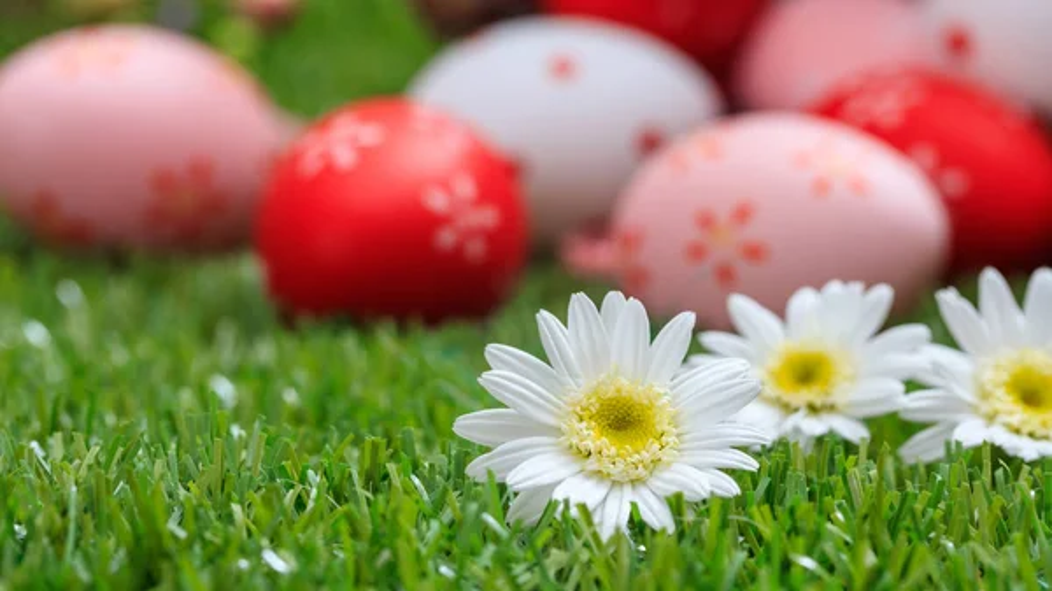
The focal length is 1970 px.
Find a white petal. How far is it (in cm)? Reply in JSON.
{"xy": [498, 427], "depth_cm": 23.8}
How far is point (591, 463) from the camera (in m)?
0.235
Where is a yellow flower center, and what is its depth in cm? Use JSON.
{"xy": [621, 428], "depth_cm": 23.8}
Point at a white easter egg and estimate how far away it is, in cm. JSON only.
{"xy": [568, 106], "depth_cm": 44.1}
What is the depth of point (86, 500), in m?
0.240
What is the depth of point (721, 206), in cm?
36.7
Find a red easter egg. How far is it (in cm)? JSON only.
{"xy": [390, 216], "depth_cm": 37.5}
